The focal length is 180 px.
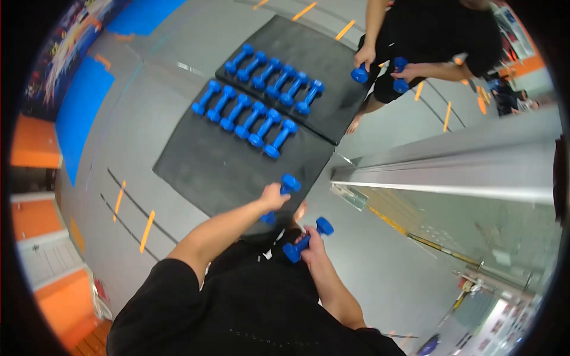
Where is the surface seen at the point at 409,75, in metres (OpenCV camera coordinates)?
(0.507, -0.442, 0.545)

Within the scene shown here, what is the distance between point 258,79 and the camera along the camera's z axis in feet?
2.51

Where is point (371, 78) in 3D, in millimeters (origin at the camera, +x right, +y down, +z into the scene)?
(486, -600, 875)

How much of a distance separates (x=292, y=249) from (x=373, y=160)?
581 millimetres

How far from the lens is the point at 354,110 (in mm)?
835

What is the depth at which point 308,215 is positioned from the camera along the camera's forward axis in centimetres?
177.3

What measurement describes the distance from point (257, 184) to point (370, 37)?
2.616ft

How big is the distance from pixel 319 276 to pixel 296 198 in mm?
417

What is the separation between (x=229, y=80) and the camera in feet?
2.66

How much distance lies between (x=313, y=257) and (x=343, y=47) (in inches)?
43.08

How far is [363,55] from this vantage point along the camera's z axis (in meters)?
0.55

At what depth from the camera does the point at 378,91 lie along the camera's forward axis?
887 mm

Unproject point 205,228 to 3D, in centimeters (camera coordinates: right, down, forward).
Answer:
(-17.9, 10.3, 35.4)

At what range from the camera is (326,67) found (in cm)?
83.3

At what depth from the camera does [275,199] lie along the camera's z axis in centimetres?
52.9

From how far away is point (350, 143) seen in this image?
1407mm
